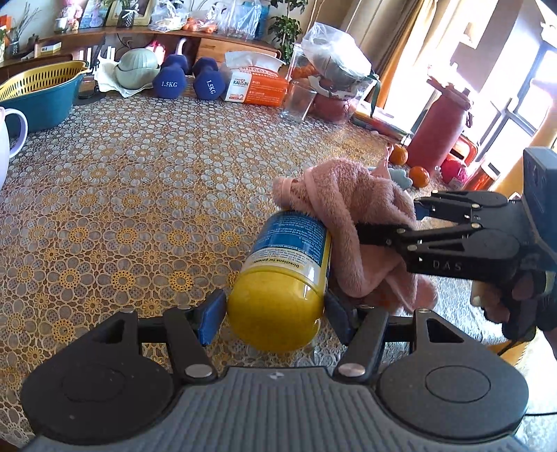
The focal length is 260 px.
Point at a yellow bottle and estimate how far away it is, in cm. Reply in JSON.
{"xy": [275, 300], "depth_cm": 12.4}
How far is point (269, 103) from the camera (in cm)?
50.8
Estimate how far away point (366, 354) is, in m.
0.066
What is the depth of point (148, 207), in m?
0.236
